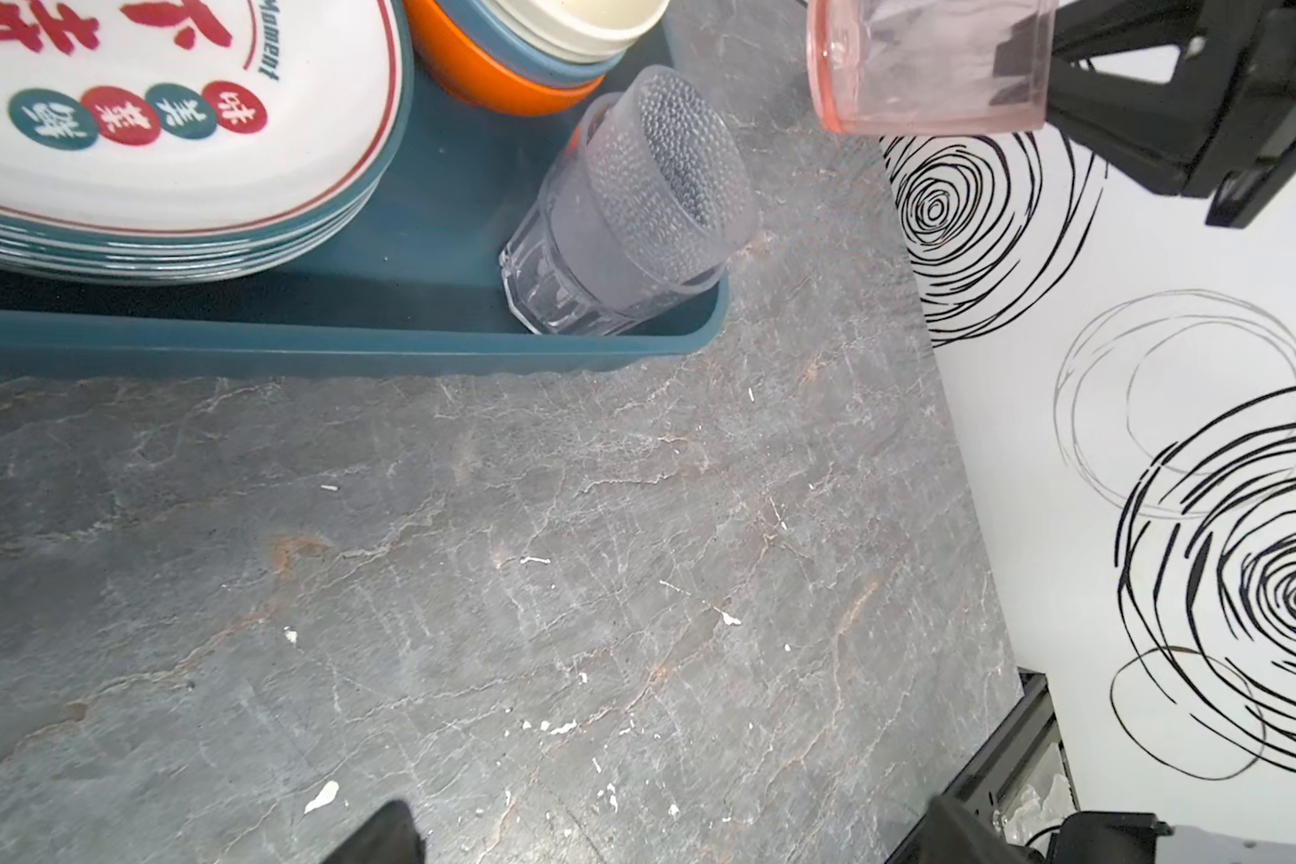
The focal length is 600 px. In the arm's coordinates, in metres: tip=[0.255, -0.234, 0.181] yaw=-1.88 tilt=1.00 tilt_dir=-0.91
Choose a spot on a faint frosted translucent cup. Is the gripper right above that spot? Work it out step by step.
Faint frosted translucent cup: at (630, 234)
Where the gripper would land: (352, 750)
Error right in the picture ≈ 0.050 m
Error up in the picture ≈ 0.182 m
Picture right, in the arm's axes = (cos(yaw), sin(yaw)) = (cos(-1.88), sin(-1.88)) = (-0.304, -0.953)
Picture up, in the arm's axes = (-sin(yaw), cos(yaw)) = (0.953, -0.304)
Move = error right × picture right + error up × picture up = 0.050 × (-0.304, -0.953) + 0.182 × (0.953, -0.304) = (0.158, -0.103) m
New position = tip + move = (0.255, -0.234) + (0.158, -0.103) = (0.413, -0.337) m
Distance to move = √(0.158² + (-0.103)²) = 0.189 m
Lined up (within 0.02 m)? 0.189 ≥ 0.02, so no
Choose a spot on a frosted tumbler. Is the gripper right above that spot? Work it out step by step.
Frosted tumbler: at (932, 19)
Where the gripper would land: (352, 750)
Error right in the picture ≈ 0.098 m
Error up in the picture ≈ 0.226 m
Picture right, in the arm's axes = (cos(yaw), sin(yaw)) = (cos(-1.88), sin(-1.88)) = (-0.304, -0.953)
Picture up, in the arm's axes = (-sin(yaw), cos(yaw)) = (0.953, -0.304)
Move = error right × picture right + error up × picture up = 0.098 × (-0.304, -0.953) + 0.226 × (0.953, -0.304) = (0.186, -0.162) m
New position = tip + move = (0.255, -0.234) + (0.186, -0.162) = (0.441, -0.396) m
Distance to move = √(0.186² + (-0.162)²) = 0.247 m
Lined up (within 0.02 m)? 0.247 ≥ 0.02, so no
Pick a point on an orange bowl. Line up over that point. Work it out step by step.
Orange bowl: at (470, 75)
Where the gripper would land: (352, 750)
Error right in the picture ≈ -0.004 m
Error up in the picture ≈ 0.259 m
Picture right, in the arm's axes = (cos(yaw), sin(yaw)) = (cos(-1.88), sin(-1.88)) = (-0.304, -0.953)
Picture up, in the arm's axes = (-sin(yaw), cos(yaw)) = (0.953, -0.304)
Move = error right × picture right + error up × picture up = -0.004 × (-0.304, -0.953) + 0.259 × (0.953, -0.304) = (0.248, -0.075) m
New position = tip + move = (0.255, -0.234) + (0.248, -0.075) = (0.503, -0.309) m
Distance to move = √(0.248² + (-0.075)²) = 0.259 m
Lined up before the move (within 0.02 m)? 0.259 ≥ 0.02, so no
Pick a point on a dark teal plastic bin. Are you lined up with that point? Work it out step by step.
Dark teal plastic bin: at (381, 305)
Where the gripper would land: (352, 750)
Error right in the picture ≈ -0.015 m (measured in the arm's xy plane; from this camera angle, the point appears right of the landing spot)
Error up in the picture ≈ 0.168 m
Picture right, in the arm's axes = (cos(yaw), sin(yaw)) = (cos(-1.88), sin(-1.88)) = (-0.304, -0.953)
Picture up, in the arm's axes = (-sin(yaw), cos(yaw)) = (0.953, -0.304)
Move = error right × picture right + error up × picture up = -0.015 × (-0.304, -0.953) + 0.168 × (0.953, -0.304) = (0.165, -0.037) m
New position = tip + move = (0.255, -0.234) + (0.165, -0.037) = (0.420, -0.271) m
Distance to move = √(0.165² + (-0.037)²) = 0.169 m
Lined up (within 0.02 m)? 0.169 ≥ 0.02, so no
